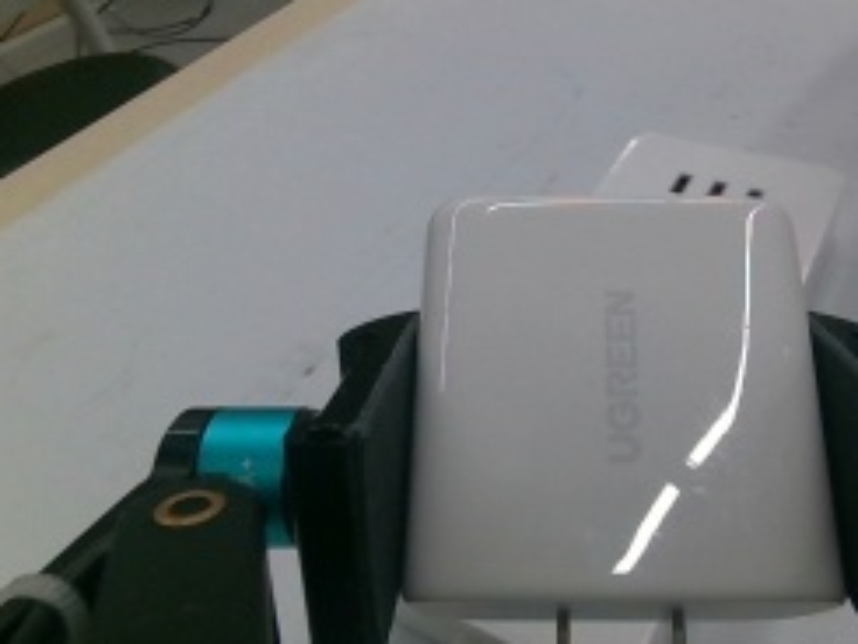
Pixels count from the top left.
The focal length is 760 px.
The true width of the white charger block at (618, 484) is 5.0 cm.
The distance between the lens and the power strip at (667, 166) is 30.3 cm.
The depth of the white charger block at (618, 484) is 9.0 cm.
